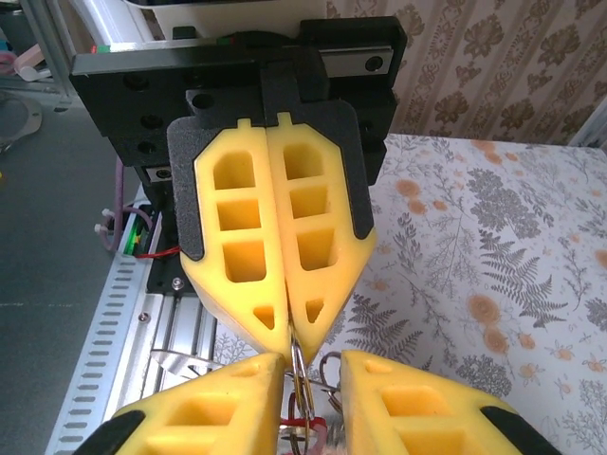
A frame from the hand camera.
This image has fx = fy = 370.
For this image, determine the depth of the spot @ (179, 360). Use centimeters. A rough figure will do. Return JSON.
Answer: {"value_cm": 38}
Is the aluminium rail @ (142, 314) less than 30 cm away from the gripper tips or not? Return JSON.
Answer: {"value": false}
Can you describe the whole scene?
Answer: Two robot grippers with soft-looking, hollowed fingers meet near the bottom centre, with thin metal items between them. The far gripper is attached to a black mechanism above metal rails. A leaf-patterned surface lies to the right, with patterned wallpaper behind it and a dark grey floor on the left.
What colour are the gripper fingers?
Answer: Yellow with black edges
Tell me the sideways distance I'd have to cover to line up with the spot @ (179, 360). Use centimeters. A rough figure will do. Return JSON. Count right as positive.
Answer: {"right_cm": -13}
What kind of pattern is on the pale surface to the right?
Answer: It has a botanical pattern of grey leaves and ferns with scattered orange-brown round shapes.
